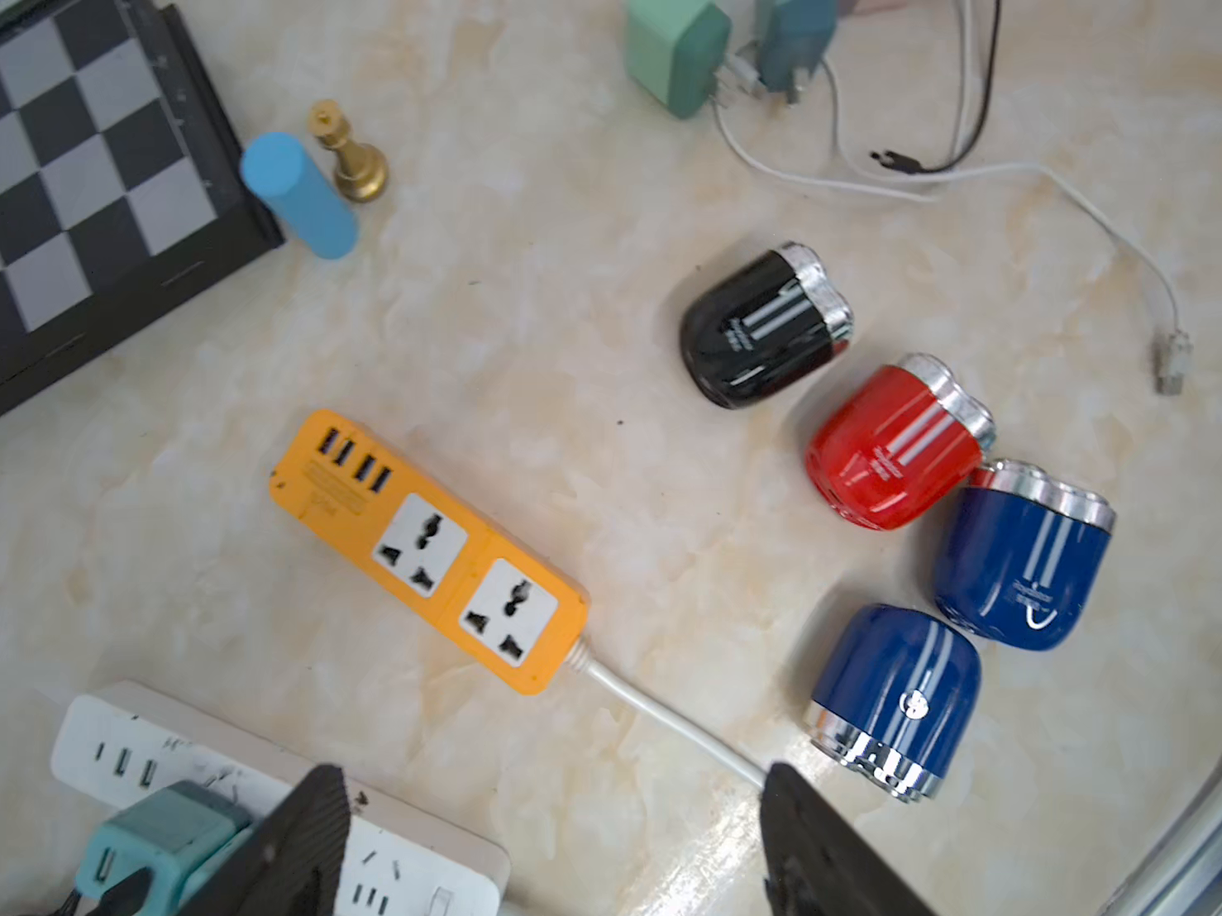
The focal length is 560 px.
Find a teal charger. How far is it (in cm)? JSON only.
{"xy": [179, 824], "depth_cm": 22.5}
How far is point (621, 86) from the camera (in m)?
0.296
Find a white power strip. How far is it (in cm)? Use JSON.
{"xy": [422, 886], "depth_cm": 24.4}
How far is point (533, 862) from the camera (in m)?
0.265
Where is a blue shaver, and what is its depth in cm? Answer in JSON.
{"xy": [1028, 539], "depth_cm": 22.7}
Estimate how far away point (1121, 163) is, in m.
0.270
